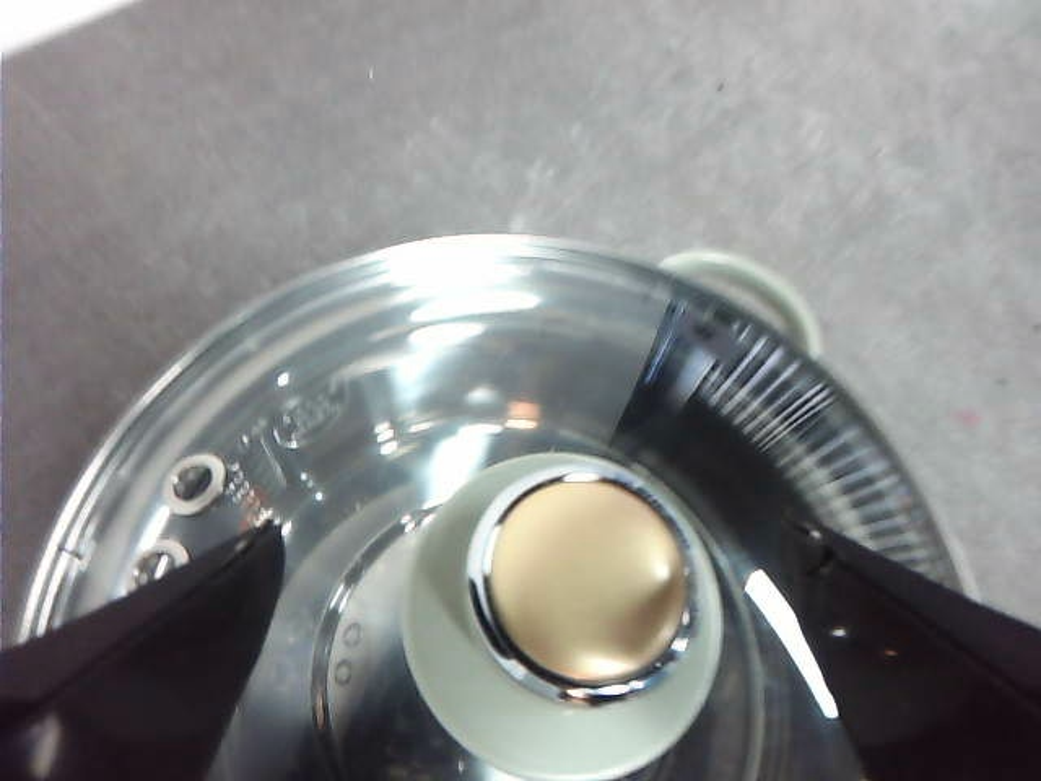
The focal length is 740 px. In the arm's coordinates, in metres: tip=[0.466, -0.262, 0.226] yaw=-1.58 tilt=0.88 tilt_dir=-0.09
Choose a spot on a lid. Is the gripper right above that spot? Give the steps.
Lid: pixel (348, 405)
Spot straight below the gripper: (525, 562)
Gap right in the image ≈ -0.051 m
Gap up in the image ≈ 0.073 m
Image right, in the arm's axes = (cos(yaw), sin(yaw)) = (cos(-1.58), sin(-1.58)) = (-0.009, -1.000)
Image up, in the arm's axes = (-sin(yaw), cos(yaw)) = (1.000, -0.009)
Move = gap right × image right + gap up × image up = -0.051 × (-0.009, -1.000) + 0.073 × (1.000, -0.009) = (0.073, 0.050) m
Target = tip + move = (0.466, -0.262) + (0.073, 0.050) = (0.539, -0.212) m
Length of the move = √(0.073² + 0.050²) = 0.088 m
Lined up (within 0.02 m)? 0.088 ≥ 0.02, so no
